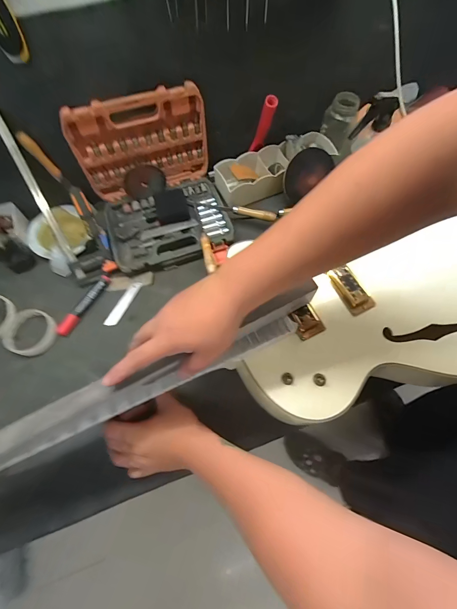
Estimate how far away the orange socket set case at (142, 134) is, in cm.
58.1
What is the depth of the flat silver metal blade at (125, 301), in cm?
58.1
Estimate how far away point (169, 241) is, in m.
0.61
